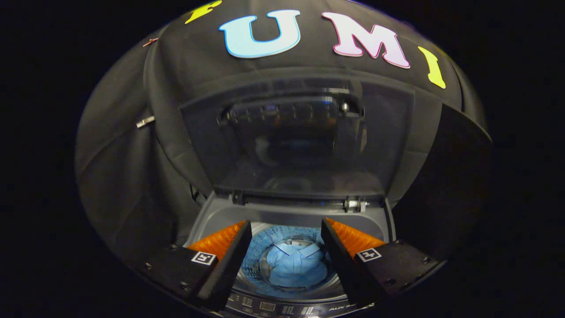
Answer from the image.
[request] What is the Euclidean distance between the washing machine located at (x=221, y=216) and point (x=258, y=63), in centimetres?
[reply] Approx. 54.3 cm.
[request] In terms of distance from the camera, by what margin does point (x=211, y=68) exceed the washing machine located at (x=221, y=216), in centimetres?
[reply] Approx. 11.7 cm.
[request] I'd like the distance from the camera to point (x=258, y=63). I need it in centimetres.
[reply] Approx. 37.8 cm.
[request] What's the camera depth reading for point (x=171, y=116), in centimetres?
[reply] Approx. 49.6 cm.
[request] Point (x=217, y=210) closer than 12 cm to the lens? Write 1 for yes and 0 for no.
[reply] 0
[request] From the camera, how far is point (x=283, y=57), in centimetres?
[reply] Approx. 36.1 cm.
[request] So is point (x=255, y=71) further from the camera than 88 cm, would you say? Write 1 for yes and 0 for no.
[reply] 0
